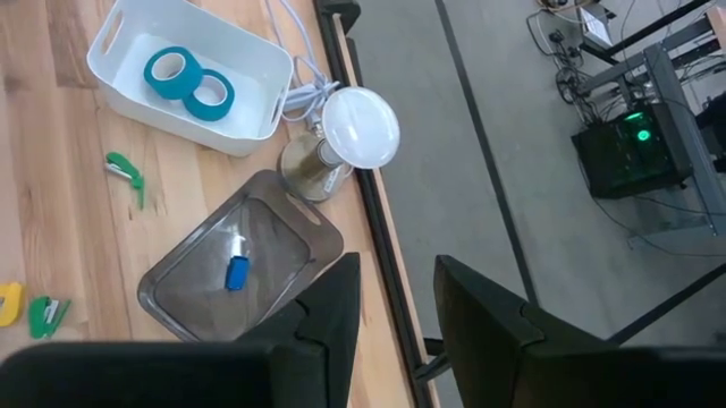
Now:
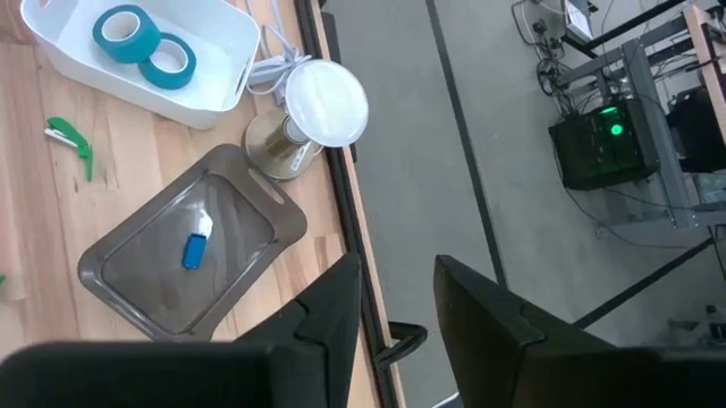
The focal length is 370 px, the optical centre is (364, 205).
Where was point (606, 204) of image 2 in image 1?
[637, 212]
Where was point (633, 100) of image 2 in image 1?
[659, 104]
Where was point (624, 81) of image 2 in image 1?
[648, 85]
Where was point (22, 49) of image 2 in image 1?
[83, 92]
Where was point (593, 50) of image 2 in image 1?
[614, 56]
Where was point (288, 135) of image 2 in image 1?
[322, 158]
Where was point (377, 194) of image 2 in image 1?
[401, 210]
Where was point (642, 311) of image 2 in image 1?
[685, 323]
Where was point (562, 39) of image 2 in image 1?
[580, 47]
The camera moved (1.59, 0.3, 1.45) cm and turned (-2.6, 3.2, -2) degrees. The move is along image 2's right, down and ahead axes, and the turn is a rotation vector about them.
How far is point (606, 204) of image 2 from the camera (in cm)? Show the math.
Same point in image 1: (637, 212)
Lens distortion: small
Without the rotation = (637, 212) rotated by (2.6, -3.2, 2) degrees = (606, 204)
Parallax in x = 606 - 606 = 0 px, too small to triangulate
Depth ~ 295.2 cm
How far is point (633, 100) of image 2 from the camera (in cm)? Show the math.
Same point in image 1: (659, 104)
Lens distortion: small
Without the rotation = (659, 104) rotated by (2.6, -3.2, 2) degrees = (633, 100)
Parallax in x = 633 - 633 = 0 px, too small to triangulate
Depth ~ 242.5 cm
